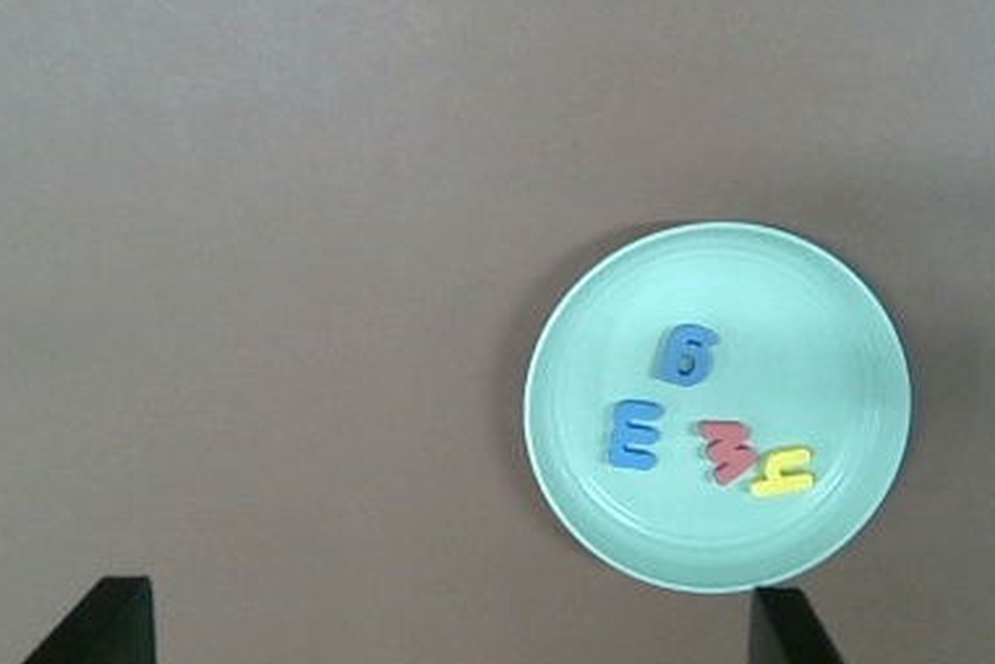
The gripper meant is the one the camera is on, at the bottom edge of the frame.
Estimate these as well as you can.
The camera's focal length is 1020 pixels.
Question: Where does the plate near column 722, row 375 sit, left or right, with respect to the gripper?
Answer: right

Question: Would moving the gripper 200 millimetres in its pointing direction leave it still before the plate? Yes or no?
Answer: yes

